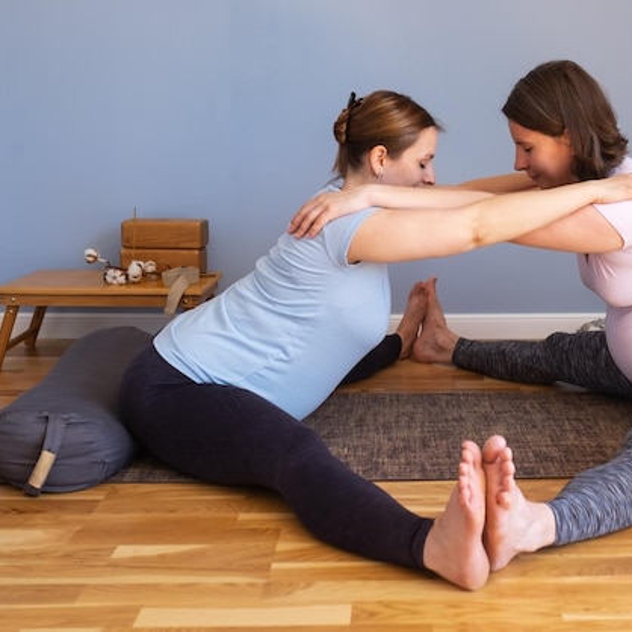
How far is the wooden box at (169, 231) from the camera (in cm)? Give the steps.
Opposite edges: (120, 233), (208, 233)
Physical size ≈ 32.3 cm
Size in the image = 208 − 120 = 88 px
Focal length ≈ 1070 px
Distance from the camera = focal length × physical size / size in the image = 1070 × 32.3 / 88 = 392.7 cm
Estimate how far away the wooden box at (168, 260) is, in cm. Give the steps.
Opposite edges: (119, 260), (207, 261)
Physical size ≈ 32.3 cm
Size in the image = √((207 − 119)² + (261 − 260)²) = 88 px
Distance from the camera = focal length × physical size / size in the image = 1070 × 32.3 / 88 = 392.7 cm
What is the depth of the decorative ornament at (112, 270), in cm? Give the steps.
Opposite edges: (84, 257), (155, 272)
Physical size ≈ 26.2 cm
Size in the image = √((155 − 84)² + (272 − 257)²) = 73 px
Distance from the camera = focal length × physical size / size in the image = 1070 × 26.2 / 73 = 384.0 cm
